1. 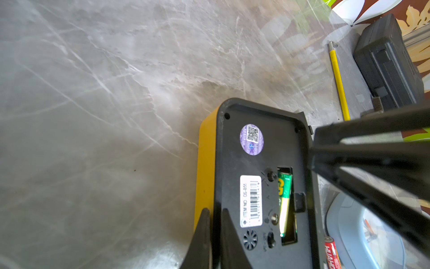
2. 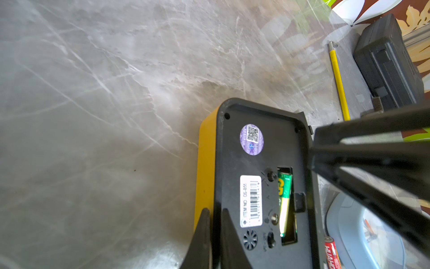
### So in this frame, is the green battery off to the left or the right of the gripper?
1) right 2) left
1) right

